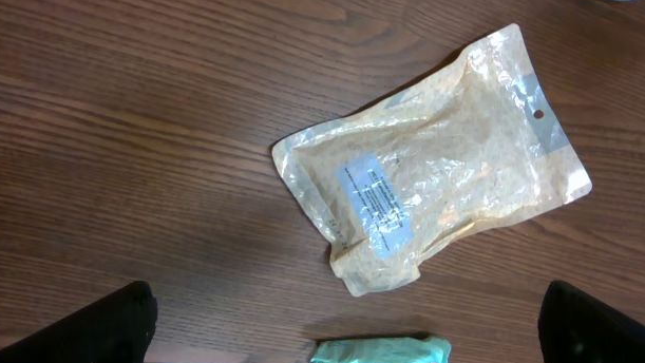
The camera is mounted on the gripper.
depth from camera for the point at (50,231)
0.238 m
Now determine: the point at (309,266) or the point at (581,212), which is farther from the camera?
the point at (581,212)
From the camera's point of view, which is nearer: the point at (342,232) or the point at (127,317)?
the point at (127,317)
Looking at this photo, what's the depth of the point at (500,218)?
0.289 m
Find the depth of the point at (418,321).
0.301 m
